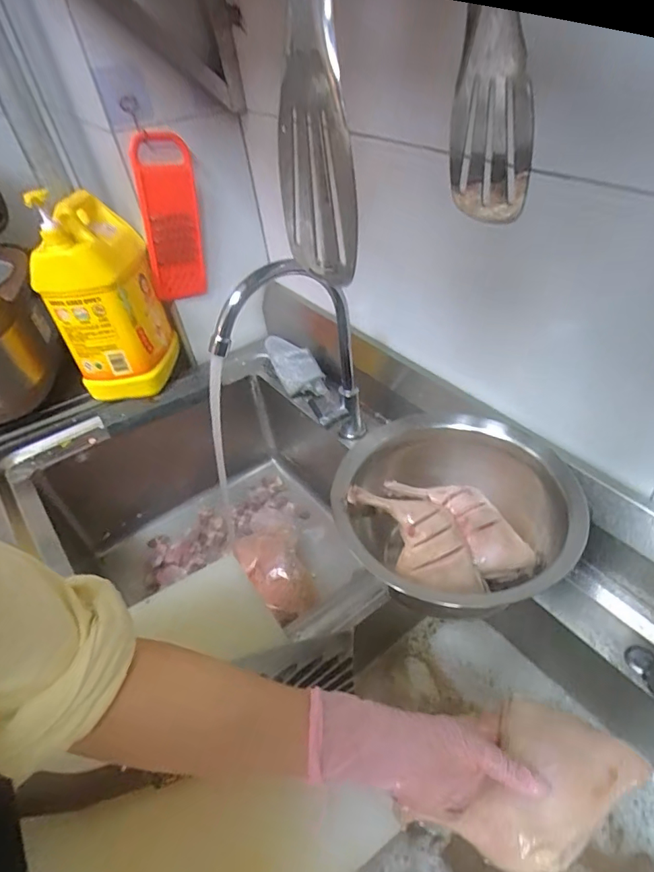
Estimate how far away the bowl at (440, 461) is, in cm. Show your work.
Edges: (333, 515), (590, 517)
Physical span ≈ 29.6 cm
Apparent span = √((590 − 333)² + (517 − 515)²) = 257 px
Focal length ≈ 500 px
Depth = focal length × physical span / apparent span = 500 × 29.6 / 257 = 57.6 cm
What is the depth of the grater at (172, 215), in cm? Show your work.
Edges: (154, 129), (188, 298)
Physical span ≈ 29.7 cm
Apparent span = √((188 − 154)² + (298 − 129)²) = 172 px
Depth = focal length × physical span / apparent span = 500 × 29.7 / 172 = 86.3 cm
